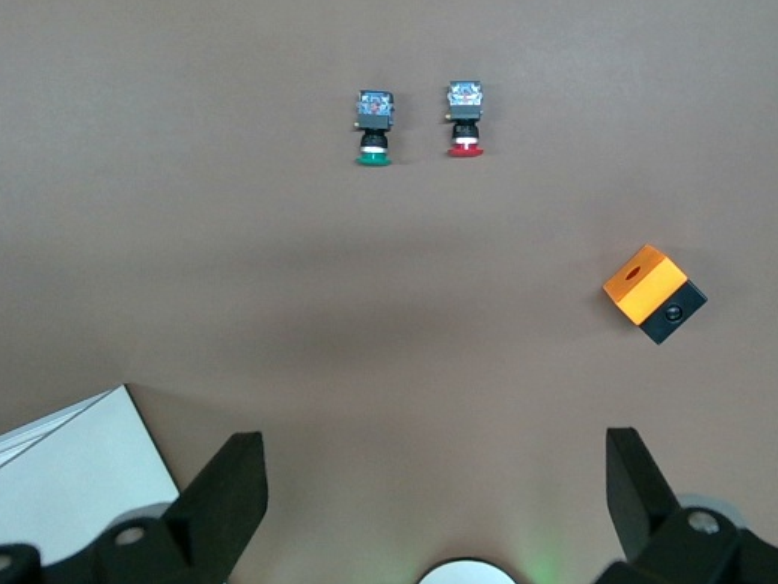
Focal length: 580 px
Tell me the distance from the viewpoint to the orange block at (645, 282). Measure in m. approx. 0.599 meters
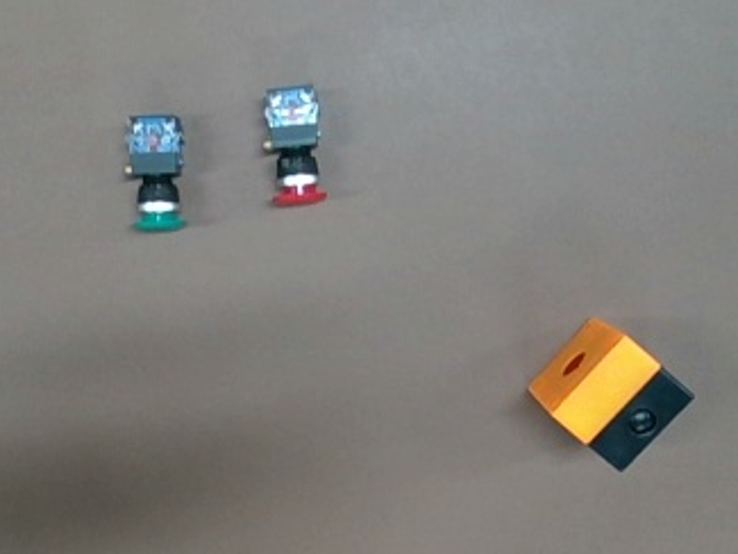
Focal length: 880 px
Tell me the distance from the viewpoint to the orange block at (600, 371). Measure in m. approx. 0.583 meters
